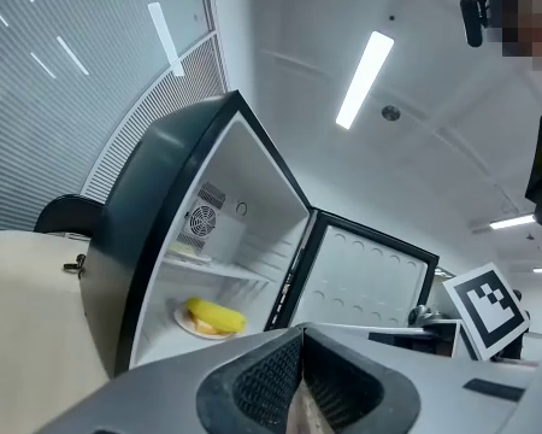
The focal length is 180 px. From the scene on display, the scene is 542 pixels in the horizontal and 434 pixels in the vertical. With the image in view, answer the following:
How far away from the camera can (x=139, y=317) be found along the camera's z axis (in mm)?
192

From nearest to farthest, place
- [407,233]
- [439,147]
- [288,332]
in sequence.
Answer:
[288,332] → [439,147] → [407,233]

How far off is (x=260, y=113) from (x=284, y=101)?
50.6 cm

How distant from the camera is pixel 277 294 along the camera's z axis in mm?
493

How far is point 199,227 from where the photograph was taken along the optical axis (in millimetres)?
477

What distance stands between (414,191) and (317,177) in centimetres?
205.5

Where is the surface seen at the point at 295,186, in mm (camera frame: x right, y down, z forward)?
(59, -75, 436)

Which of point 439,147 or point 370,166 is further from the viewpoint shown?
point 370,166

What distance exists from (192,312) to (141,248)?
28.1 cm

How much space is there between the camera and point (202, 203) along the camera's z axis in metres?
0.477

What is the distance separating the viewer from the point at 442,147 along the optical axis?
6.917 ft

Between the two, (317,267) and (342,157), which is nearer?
(317,267)

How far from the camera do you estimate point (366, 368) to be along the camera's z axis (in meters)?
0.050

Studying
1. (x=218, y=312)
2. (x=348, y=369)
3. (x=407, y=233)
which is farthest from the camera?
(x=407, y=233)

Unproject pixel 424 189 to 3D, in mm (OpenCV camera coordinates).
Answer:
(3126, -643, 2970)

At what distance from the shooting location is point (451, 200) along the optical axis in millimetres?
2798

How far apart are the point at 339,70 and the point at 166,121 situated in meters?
2.640

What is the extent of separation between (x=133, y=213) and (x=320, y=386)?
30.3cm

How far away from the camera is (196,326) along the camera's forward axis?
0.361 meters

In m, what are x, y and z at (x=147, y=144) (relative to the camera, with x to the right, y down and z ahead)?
(-0.265, -0.158, 0.352)

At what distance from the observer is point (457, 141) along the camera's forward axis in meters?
1.914

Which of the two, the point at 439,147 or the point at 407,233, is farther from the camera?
the point at 407,233

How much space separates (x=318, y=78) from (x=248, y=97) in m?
1.023
